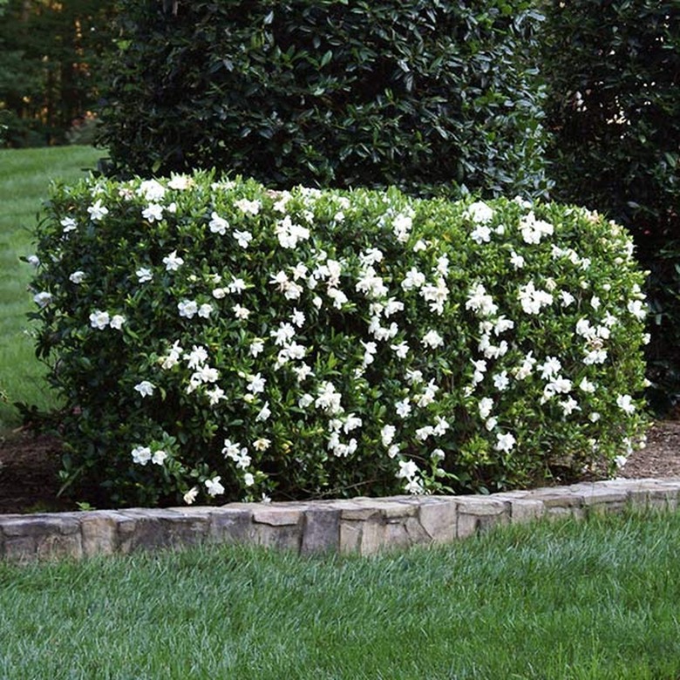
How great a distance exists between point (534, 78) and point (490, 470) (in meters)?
3.01

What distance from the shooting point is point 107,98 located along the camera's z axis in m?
11.3

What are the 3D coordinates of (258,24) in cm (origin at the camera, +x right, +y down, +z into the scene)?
(-40, -155, 1043)

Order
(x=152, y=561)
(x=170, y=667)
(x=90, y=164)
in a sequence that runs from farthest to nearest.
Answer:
(x=90, y=164)
(x=152, y=561)
(x=170, y=667)

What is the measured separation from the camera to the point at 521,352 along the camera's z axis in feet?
33.4

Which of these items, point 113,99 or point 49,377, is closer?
point 49,377

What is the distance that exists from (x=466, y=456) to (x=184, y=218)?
6.23 ft

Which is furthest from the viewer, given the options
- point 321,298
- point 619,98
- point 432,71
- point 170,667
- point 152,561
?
point 619,98

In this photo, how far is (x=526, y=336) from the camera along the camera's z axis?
398 inches

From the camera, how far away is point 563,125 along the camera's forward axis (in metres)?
14.9

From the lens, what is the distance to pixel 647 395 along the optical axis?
45.6ft

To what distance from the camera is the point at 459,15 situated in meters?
10.9

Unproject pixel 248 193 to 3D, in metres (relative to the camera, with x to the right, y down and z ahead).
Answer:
(-0.39, -0.62, 9.04)

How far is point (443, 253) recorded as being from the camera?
959 cm

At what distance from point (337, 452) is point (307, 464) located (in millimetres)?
140

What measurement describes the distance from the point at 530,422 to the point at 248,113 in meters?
2.04

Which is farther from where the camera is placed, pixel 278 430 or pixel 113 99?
pixel 113 99

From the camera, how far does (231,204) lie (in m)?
8.85

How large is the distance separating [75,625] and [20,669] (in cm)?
70

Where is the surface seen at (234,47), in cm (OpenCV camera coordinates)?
(-51, -143, 1033)

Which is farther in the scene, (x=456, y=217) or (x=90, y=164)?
(x=90, y=164)

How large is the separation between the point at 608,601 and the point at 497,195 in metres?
4.55

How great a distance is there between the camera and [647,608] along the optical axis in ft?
22.4
